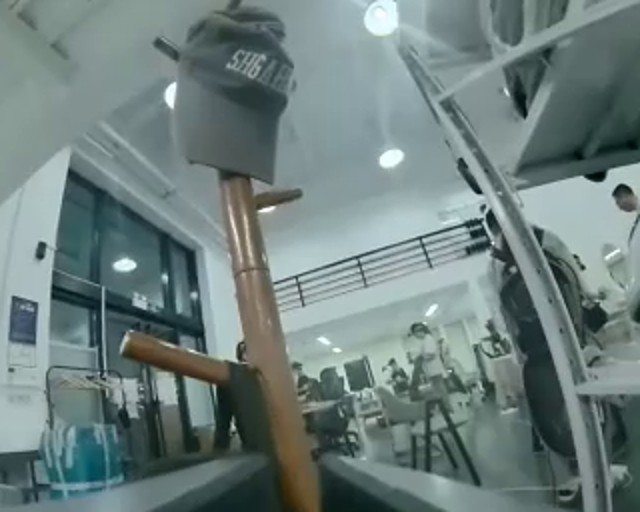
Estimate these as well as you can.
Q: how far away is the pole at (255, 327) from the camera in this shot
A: Looks like 21.8 cm.
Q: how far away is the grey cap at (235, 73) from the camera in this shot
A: Looks like 27.2 cm.
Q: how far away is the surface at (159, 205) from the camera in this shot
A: Looks like 487.7 cm.
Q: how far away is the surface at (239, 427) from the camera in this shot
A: Looks like 16.0 cm.
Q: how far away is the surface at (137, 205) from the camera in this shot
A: Looks like 455.0 cm.
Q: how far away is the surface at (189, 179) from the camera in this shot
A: Looks like 486.6 cm.
